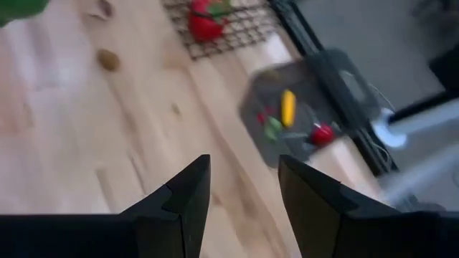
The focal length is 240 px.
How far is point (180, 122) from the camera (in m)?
0.35
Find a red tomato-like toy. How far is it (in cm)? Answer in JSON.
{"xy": [206, 27], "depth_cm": 36.4}
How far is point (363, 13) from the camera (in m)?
2.09
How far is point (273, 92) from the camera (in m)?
0.41
